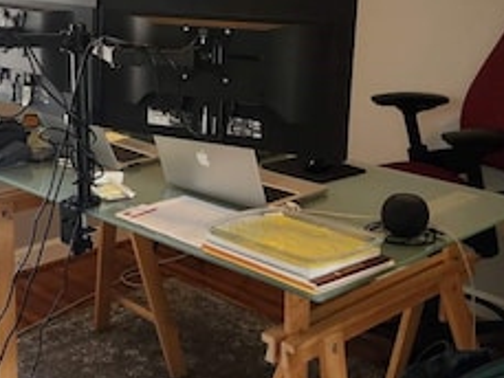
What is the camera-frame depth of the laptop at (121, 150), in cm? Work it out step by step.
Edges: (93, 145), (158, 159)
Real size across the line of sight ≈ 18.1 cm
Apparent size = √((158 − 93)² + (159 − 145)²) = 66 px
Focal length ≈ 910 px
Distance from the camera = focal length × real size / apparent size = 910 × 18.1 / 66 = 249.6 cm
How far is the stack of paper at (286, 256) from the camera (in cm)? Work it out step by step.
Edges: (211, 227), (377, 274)
Real size across the line of sight ≈ 34.4 cm
Apparent size = √((377 − 211)² + (274 − 227)²) = 173 px
Distance from the camera = focal length × real size / apparent size = 910 × 34.4 / 173 = 180.9 cm
